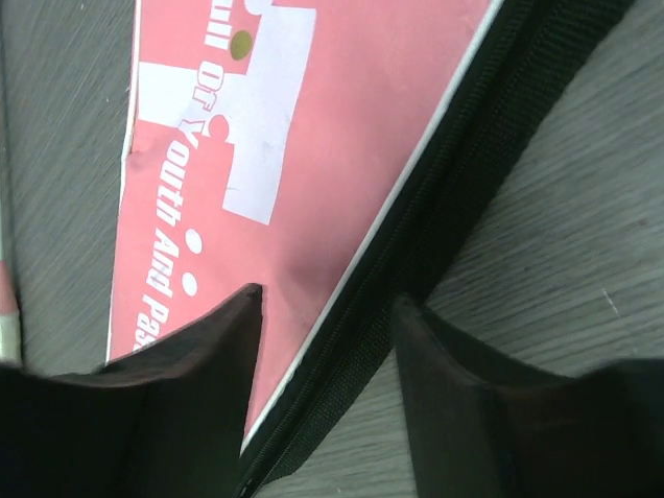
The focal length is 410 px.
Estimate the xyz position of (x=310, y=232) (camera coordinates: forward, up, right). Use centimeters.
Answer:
(15.7, 0.6, -0.8)

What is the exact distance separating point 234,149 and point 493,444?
145mm

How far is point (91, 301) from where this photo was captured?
0.283 metres

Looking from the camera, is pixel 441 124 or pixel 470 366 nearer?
pixel 470 366

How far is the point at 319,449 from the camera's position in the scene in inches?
7.45

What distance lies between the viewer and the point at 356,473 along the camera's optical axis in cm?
18.0

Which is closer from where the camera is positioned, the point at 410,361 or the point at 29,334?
the point at 410,361

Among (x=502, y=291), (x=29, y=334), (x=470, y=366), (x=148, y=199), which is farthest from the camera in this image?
(x=29, y=334)

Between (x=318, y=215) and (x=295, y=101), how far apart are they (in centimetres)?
4.4

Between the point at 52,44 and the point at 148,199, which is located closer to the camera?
the point at 148,199

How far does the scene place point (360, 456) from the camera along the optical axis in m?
0.177

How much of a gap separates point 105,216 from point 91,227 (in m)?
0.020

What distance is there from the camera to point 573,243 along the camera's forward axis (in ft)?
0.402

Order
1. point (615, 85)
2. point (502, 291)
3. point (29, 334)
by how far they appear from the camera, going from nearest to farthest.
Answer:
point (615, 85) → point (502, 291) → point (29, 334)

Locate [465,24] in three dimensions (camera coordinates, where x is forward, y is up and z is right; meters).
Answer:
(0.122, 0.068, 0.040)

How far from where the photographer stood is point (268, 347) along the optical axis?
0.574ft

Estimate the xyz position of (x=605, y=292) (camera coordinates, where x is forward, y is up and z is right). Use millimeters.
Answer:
(120, -13, 81)

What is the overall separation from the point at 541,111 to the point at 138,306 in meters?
0.208

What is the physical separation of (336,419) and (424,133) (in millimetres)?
126

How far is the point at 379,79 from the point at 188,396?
0.370 feet

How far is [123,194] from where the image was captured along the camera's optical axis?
0.216m

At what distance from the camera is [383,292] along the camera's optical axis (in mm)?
150

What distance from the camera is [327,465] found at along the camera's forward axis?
7.42 inches
